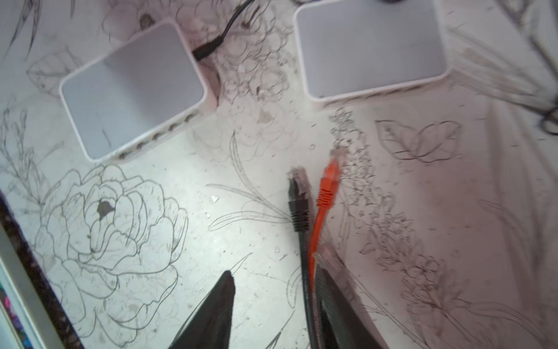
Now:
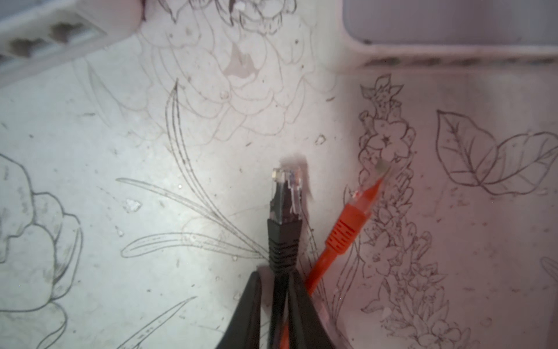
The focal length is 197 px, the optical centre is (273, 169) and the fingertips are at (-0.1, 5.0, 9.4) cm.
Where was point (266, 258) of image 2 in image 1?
[291, 222]
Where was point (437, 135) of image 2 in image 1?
[378, 133]
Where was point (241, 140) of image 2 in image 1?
[269, 154]
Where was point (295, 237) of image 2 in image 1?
[305, 208]
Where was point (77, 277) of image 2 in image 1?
[184, 246]
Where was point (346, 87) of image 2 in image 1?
[321, 117]
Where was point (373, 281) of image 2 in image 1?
[363, 230]
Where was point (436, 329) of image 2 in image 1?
[418, 262]
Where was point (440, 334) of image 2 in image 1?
[422, 266]
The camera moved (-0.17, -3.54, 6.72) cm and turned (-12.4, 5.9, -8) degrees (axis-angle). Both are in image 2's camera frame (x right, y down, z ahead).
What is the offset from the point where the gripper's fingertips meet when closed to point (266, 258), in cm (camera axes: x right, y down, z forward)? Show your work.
Match in image 1: (291, 222)
Lens distortion: small
Corrected for the turn = (291, 222) rotated by (12.4, -5.9, 8) degrees = (266, 179)
Disparity in y = 179 - 258 = -79 px
Pixels from centre = 179 - 169 = 10 px
Depth = (focal length · move down - pixels from centre · move ahead) / disparity = (197 · (-3.54) - 10 · 6.72) / (-79) = (-697.38 - 67.2) / (-79) = -764.58 / (-79) = 9.7 cm
Right of the camera ≈ -0.3 cm
Down from the camera ≈ 4.1 cm
Offset = (right, down, depth) - fingertips = (-0.3, 4.1, 9.7) - (-0.1, 5.0, 9.4) = (-0.2, -0.9, 0.3) cm
Would closing now pinch that exact spot? maybe
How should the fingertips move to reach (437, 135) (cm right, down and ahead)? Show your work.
Match in image 1: (378, 133)
Lens distortion: small
Corrected for the turn = (378, 133) rotated by (12.4, -5.9, 8) degrees = (365, 104)
Disparity in x = 365 - 437 = -72 px
Pixels from centre = 365 - 273 = 92 px
Depth = (focal length · move right - pixels from centre · move ahead) / disparity = (197 · (-0.17) - 92 · 6.72) / (-72) = (-33.49 - 618.24) / (-72) = -651.73 / (-72) = 9.1 cm
Right of the camera = (x - centre x) · depth / focal length = (437 - 273) · 9.1 / 197 = 7.6 cm
Down from the camera = (y - centre y) · depth / focal length = (135 - 169) · 9.1 / 197 = -1.6 cm
Offset = (right, down, depth) - fingertips = (7.6, -1.6, 9.1) - (-0.1, 5.0, 9.4) = (7.7, -6.6, -0.3) cm
Would closing now pinch that exact spot? no
